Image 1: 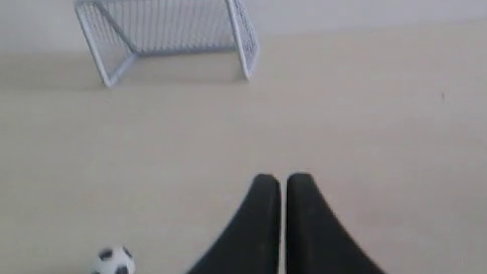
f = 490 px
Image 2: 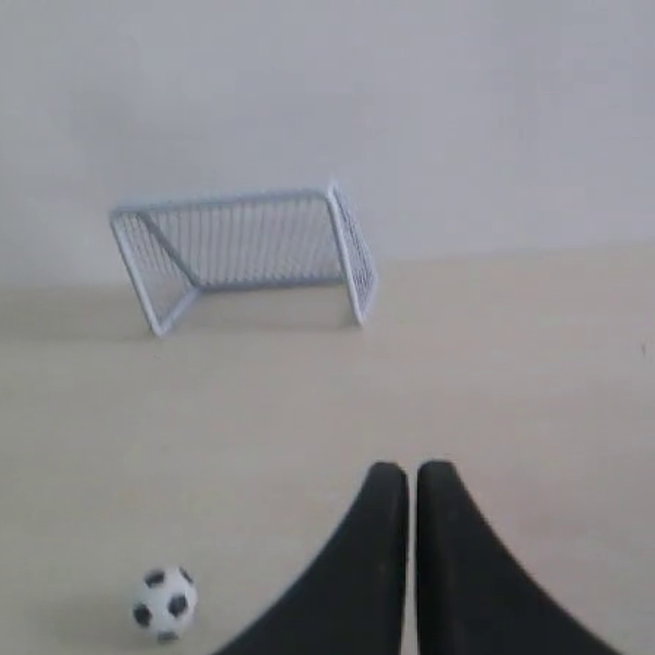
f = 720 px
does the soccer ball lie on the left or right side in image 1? left
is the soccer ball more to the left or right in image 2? left
